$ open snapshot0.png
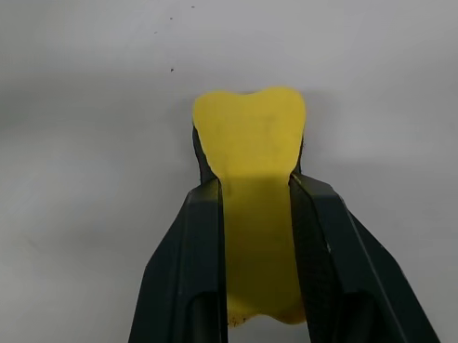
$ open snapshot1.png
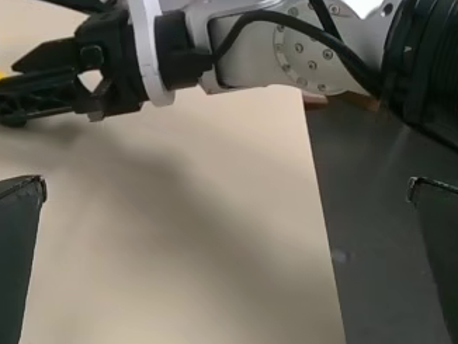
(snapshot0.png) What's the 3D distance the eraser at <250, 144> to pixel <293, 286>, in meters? 0.039 m
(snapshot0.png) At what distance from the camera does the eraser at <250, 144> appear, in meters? Roughly 0.103 m from the viewpoint.
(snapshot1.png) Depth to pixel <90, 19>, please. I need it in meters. Maybe 0.357 m.
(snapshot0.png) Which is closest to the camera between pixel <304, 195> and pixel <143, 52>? Pixel <304, 195> sits closer.
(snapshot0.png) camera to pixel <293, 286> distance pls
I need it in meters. Its depth is about 0.089 m.
